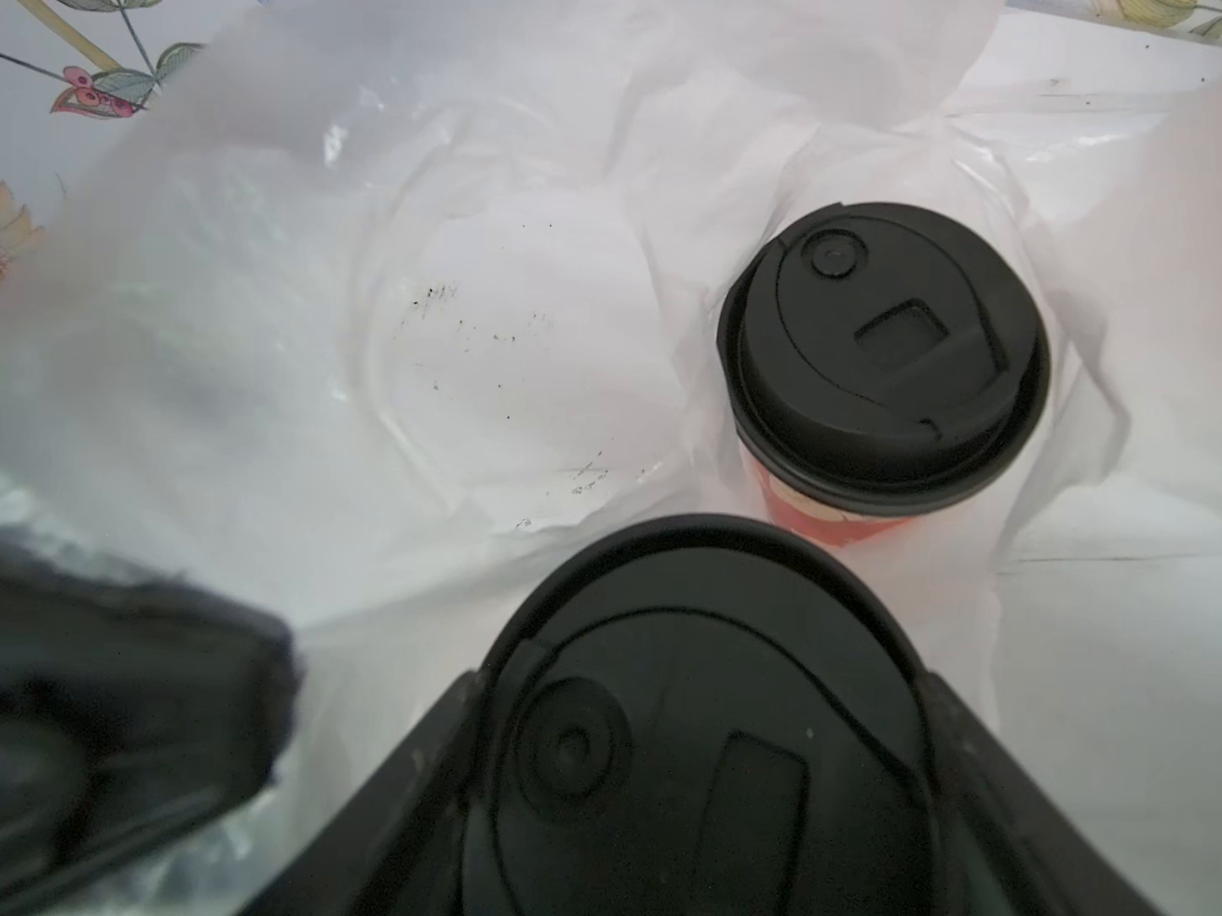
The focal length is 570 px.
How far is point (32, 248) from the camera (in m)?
0.401
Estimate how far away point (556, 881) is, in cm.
7.8
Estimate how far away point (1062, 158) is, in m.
0.397
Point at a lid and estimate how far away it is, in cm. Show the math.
Position in the image: (706, 762)
Endpoints: (486, 716), (920, 716)
Size in the image = 920 − 486 = 434 px
Actual size ≈ 6.6 cm
Depth = focal length × actual size / size in the image = 570 × 6.6 / 434 = 8.7 cm
